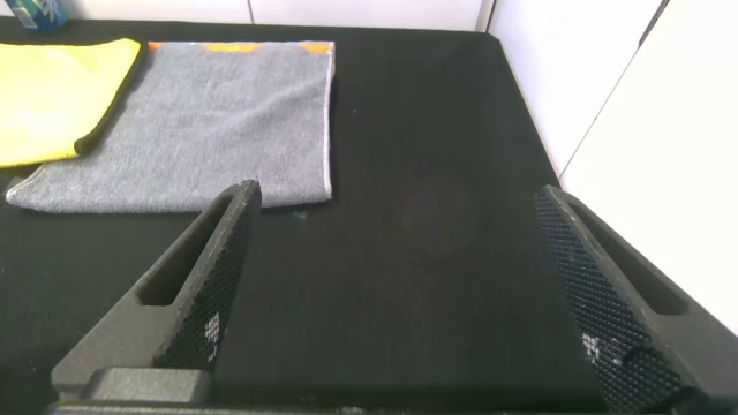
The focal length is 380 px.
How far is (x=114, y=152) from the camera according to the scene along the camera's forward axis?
0.437 m

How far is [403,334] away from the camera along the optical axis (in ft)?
1.014

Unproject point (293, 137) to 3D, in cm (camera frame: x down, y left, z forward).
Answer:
(-9.0, 8.9, 45.6)

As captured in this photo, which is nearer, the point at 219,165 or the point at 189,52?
the point at 219,165

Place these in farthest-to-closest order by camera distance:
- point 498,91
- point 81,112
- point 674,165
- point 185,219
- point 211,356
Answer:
point 498,91, point 81,112, point 185,219, point 674,165, point 211,356

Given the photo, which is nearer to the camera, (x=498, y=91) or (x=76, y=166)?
(x=76, y=166)

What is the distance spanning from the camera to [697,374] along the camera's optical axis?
0.214 ft

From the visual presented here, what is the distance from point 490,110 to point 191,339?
1.709 feet

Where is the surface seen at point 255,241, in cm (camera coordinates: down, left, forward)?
(2.9, 10.9, 36.6)

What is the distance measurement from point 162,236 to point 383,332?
236 millimetres

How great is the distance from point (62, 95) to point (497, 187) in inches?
22.58

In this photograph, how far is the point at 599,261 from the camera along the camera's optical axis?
3.56 inches

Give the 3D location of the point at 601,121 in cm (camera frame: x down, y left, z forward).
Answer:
(-9.2, -23.9, 37.7)

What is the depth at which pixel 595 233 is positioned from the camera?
0.330 feet

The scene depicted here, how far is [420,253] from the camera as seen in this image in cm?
36.2

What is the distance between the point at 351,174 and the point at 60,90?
421 mm

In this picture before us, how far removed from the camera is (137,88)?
1.703ft

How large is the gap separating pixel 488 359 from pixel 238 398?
0.195m

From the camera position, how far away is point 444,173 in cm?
43.5

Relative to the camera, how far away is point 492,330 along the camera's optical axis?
12.37 inches

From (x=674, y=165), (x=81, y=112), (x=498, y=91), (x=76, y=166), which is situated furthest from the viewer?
(x=498, y=91)

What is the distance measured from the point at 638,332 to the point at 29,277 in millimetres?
450
